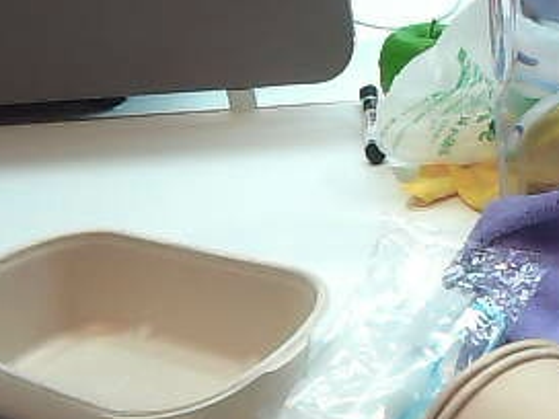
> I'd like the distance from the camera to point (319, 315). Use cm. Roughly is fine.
38
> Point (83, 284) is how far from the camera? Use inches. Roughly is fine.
19
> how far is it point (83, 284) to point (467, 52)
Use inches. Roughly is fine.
10
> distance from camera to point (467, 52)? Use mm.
545
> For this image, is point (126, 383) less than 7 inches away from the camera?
nope
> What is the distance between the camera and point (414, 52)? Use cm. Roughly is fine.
68
